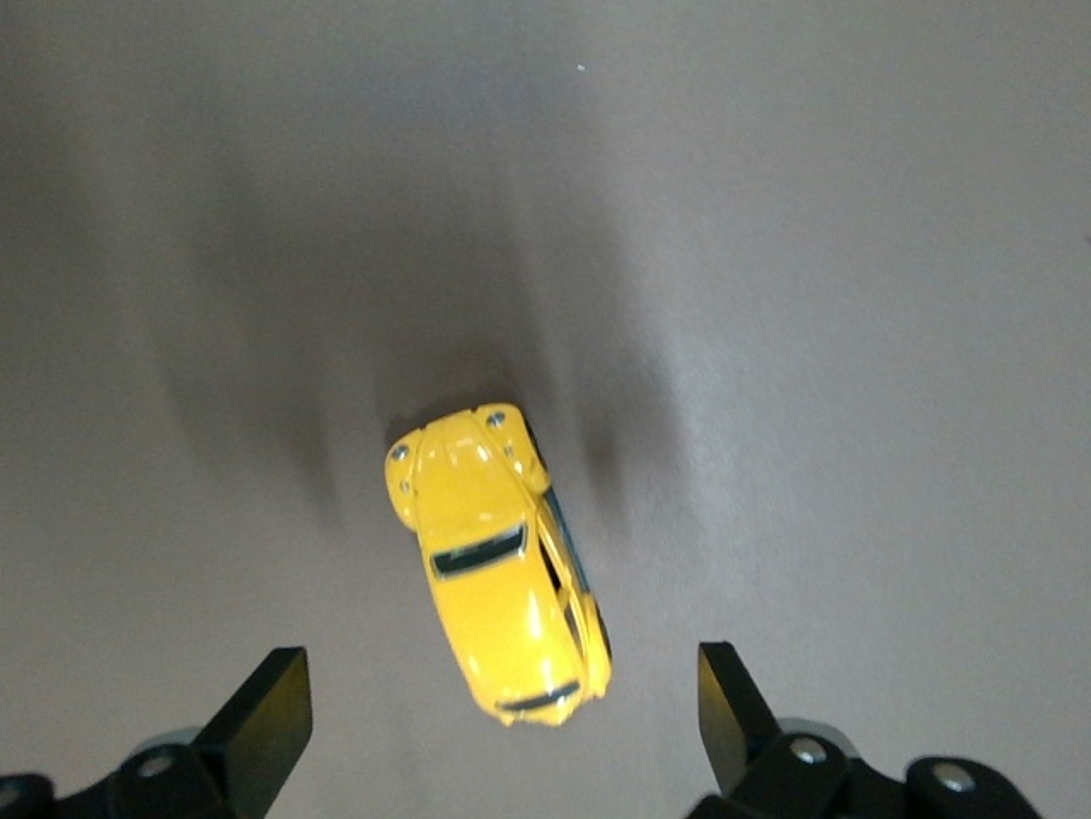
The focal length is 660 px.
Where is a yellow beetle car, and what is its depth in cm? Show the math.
Location: (467, 476)
Edge pixels: (441, 418), (565, 719)
Span in the image = √((565 - 441)² + (719 - 418)²) = 326 px
Real span ≈ 9.7 cm
Depth = focal length · real span / span in the image = 660 · 9.7 / 326 = 19.6 cm
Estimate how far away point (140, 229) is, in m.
0.205
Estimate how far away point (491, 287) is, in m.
0.205
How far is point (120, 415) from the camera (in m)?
0.214
